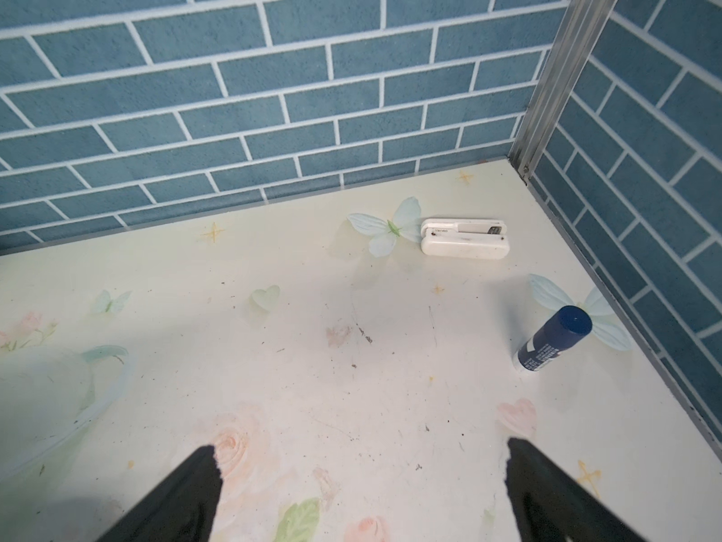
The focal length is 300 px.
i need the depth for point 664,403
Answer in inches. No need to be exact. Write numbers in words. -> twelve inches
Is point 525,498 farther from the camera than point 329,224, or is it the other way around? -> point 329,224
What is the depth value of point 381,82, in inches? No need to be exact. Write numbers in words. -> fifteen inches
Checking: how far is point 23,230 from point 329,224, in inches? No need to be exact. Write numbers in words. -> eighteen inches
